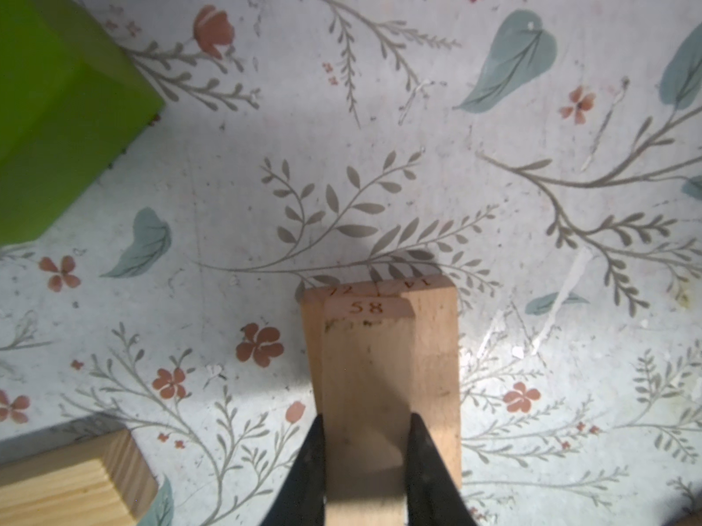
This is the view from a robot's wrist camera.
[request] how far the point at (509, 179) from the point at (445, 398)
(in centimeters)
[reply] My estimate is 7.3 cm.
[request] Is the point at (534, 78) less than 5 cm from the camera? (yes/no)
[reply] no
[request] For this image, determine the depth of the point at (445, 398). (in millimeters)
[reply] Roughly 100 mm from the viewpoint.
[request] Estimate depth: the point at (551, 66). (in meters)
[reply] Looks like 0.091 m.
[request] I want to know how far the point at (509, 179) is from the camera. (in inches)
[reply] 3.9 in or so.
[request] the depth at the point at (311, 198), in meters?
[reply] Depth: 0.099 m.
